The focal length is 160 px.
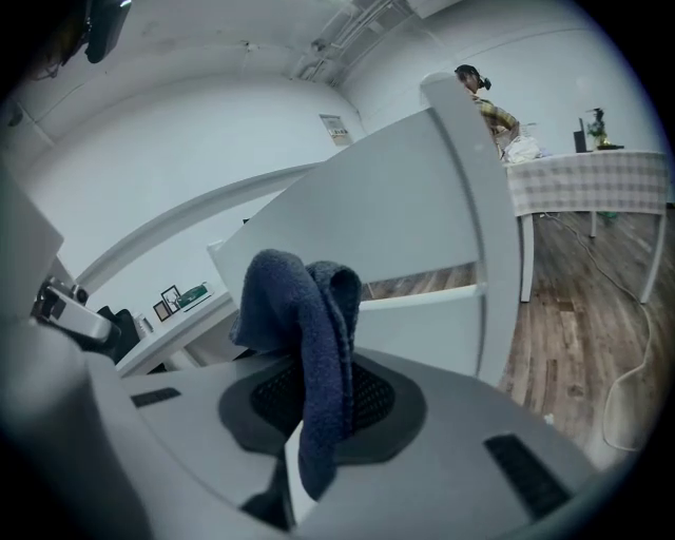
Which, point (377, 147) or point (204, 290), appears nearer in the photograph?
point (377, 147)

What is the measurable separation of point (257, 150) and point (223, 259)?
1642 mm

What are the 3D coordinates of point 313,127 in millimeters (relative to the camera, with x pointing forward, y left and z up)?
(1600, 223, 1793)

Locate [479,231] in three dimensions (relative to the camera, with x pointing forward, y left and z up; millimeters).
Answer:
(65, -77, 20)

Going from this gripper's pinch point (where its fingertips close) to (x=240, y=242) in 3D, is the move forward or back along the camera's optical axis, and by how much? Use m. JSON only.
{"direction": "forward", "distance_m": 0.062}

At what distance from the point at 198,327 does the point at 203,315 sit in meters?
0.047

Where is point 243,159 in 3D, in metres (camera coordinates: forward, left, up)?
(1.183, 0.808, 1.013)

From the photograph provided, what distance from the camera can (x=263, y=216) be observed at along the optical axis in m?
0.136

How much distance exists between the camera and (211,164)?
1.028 metres

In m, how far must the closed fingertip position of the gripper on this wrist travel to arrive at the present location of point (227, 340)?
1.512

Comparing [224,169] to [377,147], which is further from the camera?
[224,169]

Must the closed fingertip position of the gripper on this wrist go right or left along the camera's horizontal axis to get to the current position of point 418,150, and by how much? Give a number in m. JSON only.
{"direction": "right", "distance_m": 0.051}

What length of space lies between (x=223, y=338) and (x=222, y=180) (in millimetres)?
1345

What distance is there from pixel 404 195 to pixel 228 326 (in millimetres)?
1546

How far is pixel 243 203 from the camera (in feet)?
4.359

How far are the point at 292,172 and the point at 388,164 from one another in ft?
6.149

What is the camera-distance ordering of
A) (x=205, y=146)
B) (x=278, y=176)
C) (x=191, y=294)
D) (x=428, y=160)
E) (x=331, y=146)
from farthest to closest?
1. (x=331, y=146)
2. (x=278, y=176)
3. (x=205, y=146)
4. (x=191, y=294)
5. (x=428, y=160)

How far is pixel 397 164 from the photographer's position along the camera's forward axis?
73mm

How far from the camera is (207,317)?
41.4 centimetres

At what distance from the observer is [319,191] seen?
0.101m

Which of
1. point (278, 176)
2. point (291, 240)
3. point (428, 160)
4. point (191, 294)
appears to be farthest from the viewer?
point (278, 176)

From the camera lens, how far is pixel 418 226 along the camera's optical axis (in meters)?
0.081

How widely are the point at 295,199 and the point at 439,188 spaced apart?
0.094 meters

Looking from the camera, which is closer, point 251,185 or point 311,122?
point 251,185

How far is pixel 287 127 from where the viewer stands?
4.620ft

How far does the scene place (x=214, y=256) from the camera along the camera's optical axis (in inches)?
8.87

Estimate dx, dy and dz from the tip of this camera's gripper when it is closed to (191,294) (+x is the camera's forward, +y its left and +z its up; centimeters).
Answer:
(45.8, 60.5, -5.3)
